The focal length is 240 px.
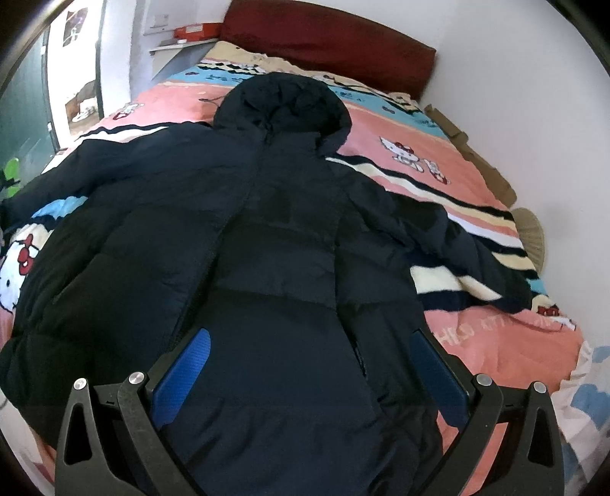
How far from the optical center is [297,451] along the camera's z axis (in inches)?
4.87

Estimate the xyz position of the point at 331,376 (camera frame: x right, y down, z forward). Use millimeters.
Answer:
(17, 94, 172)

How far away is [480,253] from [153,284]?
1.692ft

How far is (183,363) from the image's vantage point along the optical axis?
0.253 ft

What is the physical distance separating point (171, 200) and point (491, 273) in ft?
1.832

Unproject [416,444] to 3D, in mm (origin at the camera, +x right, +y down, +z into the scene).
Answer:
(94, 163, 144)

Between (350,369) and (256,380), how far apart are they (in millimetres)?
79

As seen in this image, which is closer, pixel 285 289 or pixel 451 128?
pixel 285 289

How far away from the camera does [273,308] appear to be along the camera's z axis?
201 millimetres

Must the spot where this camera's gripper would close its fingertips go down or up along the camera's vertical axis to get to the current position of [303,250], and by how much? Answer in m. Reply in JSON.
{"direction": "up", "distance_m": 0.048}

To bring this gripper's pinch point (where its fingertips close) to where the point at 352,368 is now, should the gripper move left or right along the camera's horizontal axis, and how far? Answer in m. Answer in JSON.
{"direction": "right", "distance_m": 0.035}

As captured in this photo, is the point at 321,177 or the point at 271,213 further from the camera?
the point at 321,177

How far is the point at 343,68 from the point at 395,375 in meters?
1.665

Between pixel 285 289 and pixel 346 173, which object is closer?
pixel 285 289

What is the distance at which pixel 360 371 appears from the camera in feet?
0.603

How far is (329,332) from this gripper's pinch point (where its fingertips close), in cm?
7.8

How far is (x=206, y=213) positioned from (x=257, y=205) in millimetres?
78

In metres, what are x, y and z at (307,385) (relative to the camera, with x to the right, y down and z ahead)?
(-0.002, 0.096, 0.162)

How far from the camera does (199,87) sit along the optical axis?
68.3 cm

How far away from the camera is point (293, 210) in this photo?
1.102ft

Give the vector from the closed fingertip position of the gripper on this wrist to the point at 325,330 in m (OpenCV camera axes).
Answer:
(0.013, 0.026, 0.072)

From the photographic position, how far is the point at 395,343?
0.695 feet

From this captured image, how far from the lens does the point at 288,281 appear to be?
0.230 meters

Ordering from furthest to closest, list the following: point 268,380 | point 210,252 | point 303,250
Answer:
point 303,250 → point 210,252 → point 268,380

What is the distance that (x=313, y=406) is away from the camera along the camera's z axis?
15.2 cm

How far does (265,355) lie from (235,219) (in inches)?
7.67

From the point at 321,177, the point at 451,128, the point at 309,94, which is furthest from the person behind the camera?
the point at 451,128
